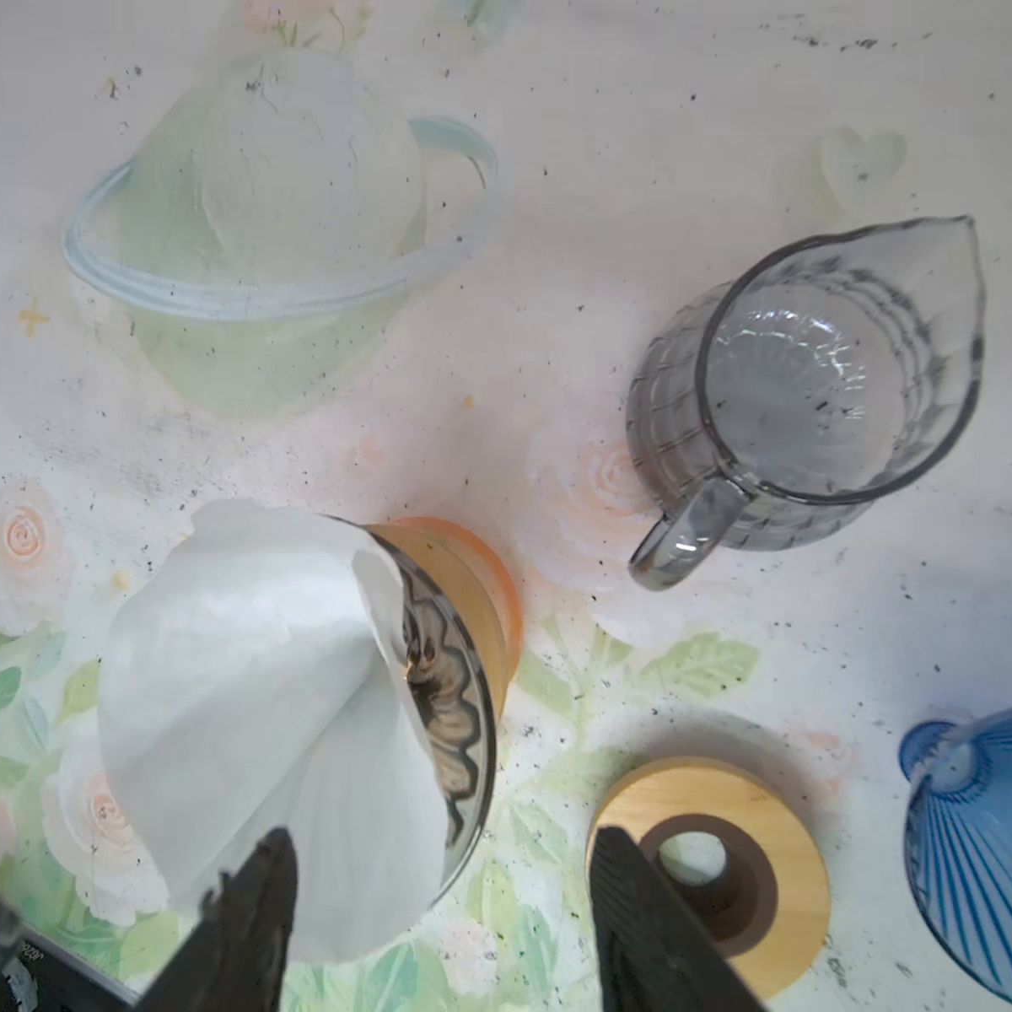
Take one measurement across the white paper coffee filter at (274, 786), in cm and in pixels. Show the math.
Physical size ≈ 11.0 cm
Opposite edges: (220, 502), (308, 960)
Size in pixels = √((308 − 220)² + (960 − 502)²) = 466 px
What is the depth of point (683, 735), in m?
0.28
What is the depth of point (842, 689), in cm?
25.7
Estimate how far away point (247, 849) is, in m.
0.17
